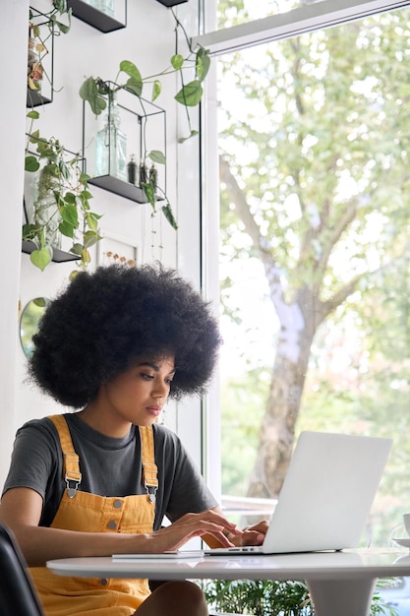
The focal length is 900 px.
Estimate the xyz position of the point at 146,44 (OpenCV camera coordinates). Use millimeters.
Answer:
(-254, -1153, 3953)

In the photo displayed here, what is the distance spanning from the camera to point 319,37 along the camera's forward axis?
400 centimetres

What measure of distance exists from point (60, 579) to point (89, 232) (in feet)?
4.73

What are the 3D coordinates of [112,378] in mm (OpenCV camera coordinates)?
(-241, 183, 2348)

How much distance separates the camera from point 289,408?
3.91m

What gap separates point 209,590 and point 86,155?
5.80 ft

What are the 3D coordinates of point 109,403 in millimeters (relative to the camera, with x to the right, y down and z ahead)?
(-247, 248, 2336)

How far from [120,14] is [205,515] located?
8.78 feet

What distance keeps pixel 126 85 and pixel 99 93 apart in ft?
0.50

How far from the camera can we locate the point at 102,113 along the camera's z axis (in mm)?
3510

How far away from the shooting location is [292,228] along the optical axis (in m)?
3.99

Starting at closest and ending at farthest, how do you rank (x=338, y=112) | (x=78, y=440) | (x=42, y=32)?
1. (x=78, y=440)
2. (x=42, y=32)
3. (x=338, y=112)

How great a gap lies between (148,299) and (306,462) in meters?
0.97

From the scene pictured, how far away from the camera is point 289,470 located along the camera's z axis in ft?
5.01

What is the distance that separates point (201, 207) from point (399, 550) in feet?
7.92

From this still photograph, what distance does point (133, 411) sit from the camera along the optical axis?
2254mm

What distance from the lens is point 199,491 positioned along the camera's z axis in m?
2.43

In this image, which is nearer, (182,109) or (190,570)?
(190,570)

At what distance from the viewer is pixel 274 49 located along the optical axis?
4.10 m

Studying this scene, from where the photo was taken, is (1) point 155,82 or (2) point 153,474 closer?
(2) point 153,474

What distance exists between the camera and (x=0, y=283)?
2426 millimetres

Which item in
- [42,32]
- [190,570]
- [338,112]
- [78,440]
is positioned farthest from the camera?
[338,112]

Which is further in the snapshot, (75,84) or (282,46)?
(282,46)
